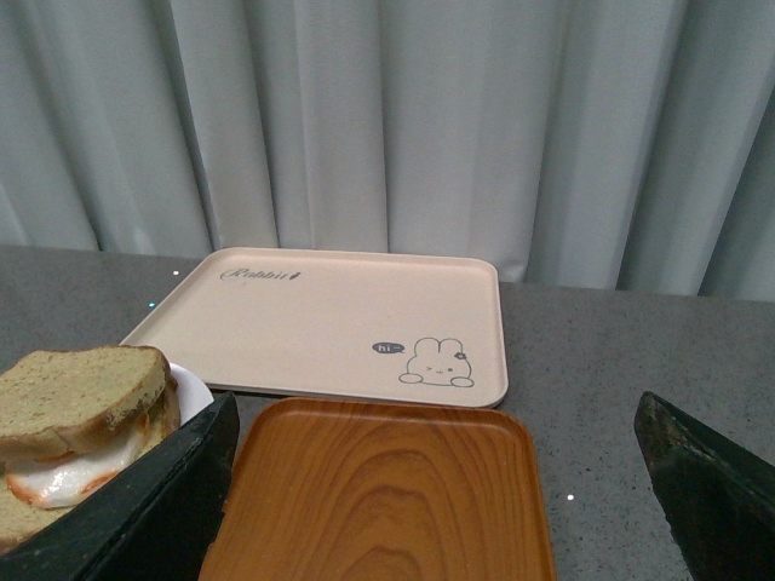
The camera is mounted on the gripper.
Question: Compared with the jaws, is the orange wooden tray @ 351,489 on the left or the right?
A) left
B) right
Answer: A

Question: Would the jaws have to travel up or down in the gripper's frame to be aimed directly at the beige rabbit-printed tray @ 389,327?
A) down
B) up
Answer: A

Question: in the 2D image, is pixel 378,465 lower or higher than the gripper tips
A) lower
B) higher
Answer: A

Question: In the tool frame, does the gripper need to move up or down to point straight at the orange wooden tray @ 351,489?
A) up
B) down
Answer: B

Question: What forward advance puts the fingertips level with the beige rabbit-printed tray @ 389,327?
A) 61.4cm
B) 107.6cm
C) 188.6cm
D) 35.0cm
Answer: D

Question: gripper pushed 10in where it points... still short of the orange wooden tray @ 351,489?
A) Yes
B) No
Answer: B

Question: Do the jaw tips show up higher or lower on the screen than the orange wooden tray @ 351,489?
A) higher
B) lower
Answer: A

